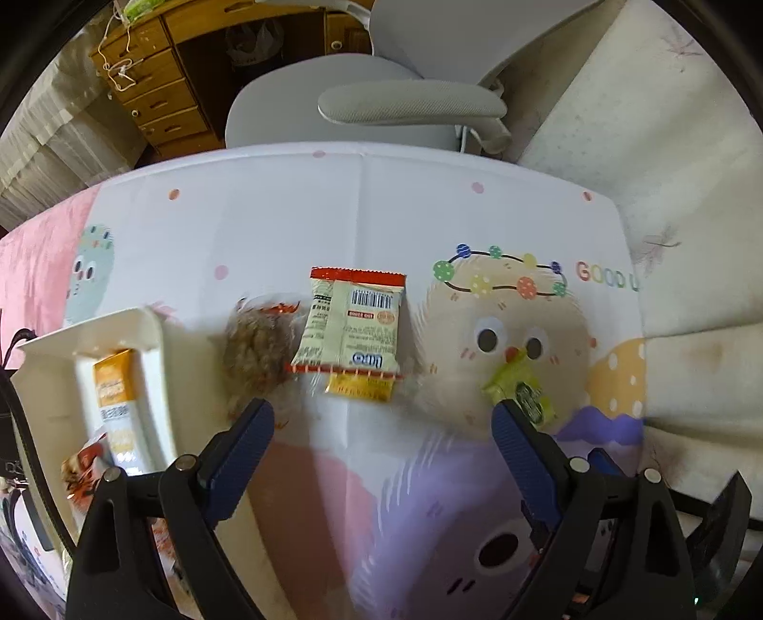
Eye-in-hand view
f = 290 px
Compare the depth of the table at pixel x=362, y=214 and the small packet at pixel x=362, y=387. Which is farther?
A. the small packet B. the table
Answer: B
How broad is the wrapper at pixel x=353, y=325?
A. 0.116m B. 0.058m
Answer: B
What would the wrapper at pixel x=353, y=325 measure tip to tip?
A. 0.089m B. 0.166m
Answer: A
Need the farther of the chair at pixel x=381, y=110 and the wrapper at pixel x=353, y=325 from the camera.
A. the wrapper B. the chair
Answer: B
